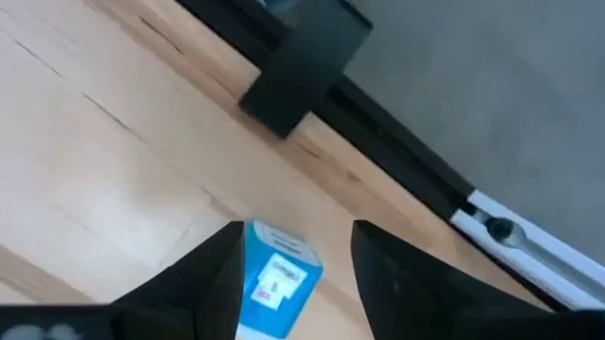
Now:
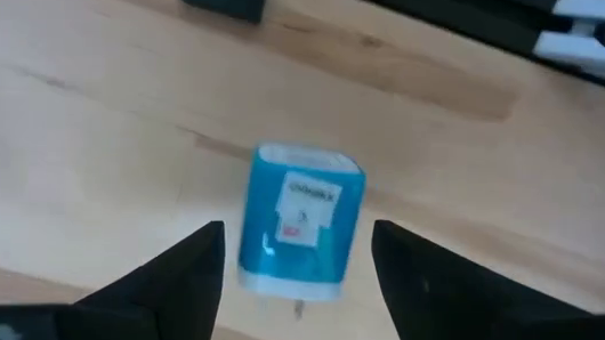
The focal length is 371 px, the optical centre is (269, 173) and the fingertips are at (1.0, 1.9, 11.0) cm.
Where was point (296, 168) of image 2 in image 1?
[280, 252]
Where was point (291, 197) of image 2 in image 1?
[271, 271]
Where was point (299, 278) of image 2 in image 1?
[257, 329]
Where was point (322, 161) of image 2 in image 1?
[296, 249]
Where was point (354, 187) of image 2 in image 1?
[313, 276]
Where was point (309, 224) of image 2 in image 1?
[277, 293]
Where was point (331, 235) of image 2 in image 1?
[288, 305]
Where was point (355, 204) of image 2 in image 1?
[310, 288]
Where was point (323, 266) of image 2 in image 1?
[276, 325]
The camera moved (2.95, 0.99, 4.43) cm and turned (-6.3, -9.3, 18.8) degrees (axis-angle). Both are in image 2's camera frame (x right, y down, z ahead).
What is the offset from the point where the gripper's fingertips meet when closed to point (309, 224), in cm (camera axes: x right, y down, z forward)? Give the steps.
Same point in image 1: (277, 293)
Lens distortion: small
Without the rotation = (277, 293) rotated by (6.3, 9.3, -18.8) degrees = (368, 234)
Shift in x = 368 - 309 = 59 px
Pixels from centre = 368 - 269 = 99 px
Depth = (focal length * move right - pixels from centre * move ahead) / shift = (371 * 2.95 - 99 * 4.43) / 59 = (1094.45 - 438.57) / 59 = 655.88 / 59 = 11.1 cm
Right of the camera = (x - centre x) * depth / focal length = (309 - 269) * 11.1 / 371 = 1.2 cm
Down from the camera = (y - centre y) * depth / focal length = (224 - 173) * 11.1 / 371 = 1.5 cm
From the fingertips = (right, down, depth) - fingertips = (1.2, 1.5, 11.1) - (1.0, 1.9, 11.0) = (0.2, -0.4, 0.1) cm
Would closing now pinch that exact spot? yes
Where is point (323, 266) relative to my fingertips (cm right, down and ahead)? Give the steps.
Same point in image 1: (276, 325)
Lens distortion: small
Without the rotation = (276, 325) rotated by (6.3, 9.3, -18.8) degrees = (377, 263)
Shift in x = 377 - 323 = 54 px
Pixels from centre = 377 - 269 = 108 px
Depth = (focal length * move right - pixels from centre * move ahead) / shift = (371 * 2.95 - 108 * 4.43) / 54 = (1094.45 - 478.44) / 54 = 616.01 / 54 = 11.4 cm
Right of the camera = (x - centre x) * depth / focal length = (323 - 269) * 11.4 / 371 = 1.7 cm
Down from the camera = (y - centre y) * depth / focal length = (266 - 173) * 11.4 / 371 = 2.9 cm
From the fingertips = (right, down, depth) - fingertips = (1.7, 2.9, 11.4) - (1.0, 1.9, 11.0) = (0.7, 1.0, 0.4) cm
Would closing now pinch that exact spot? yes
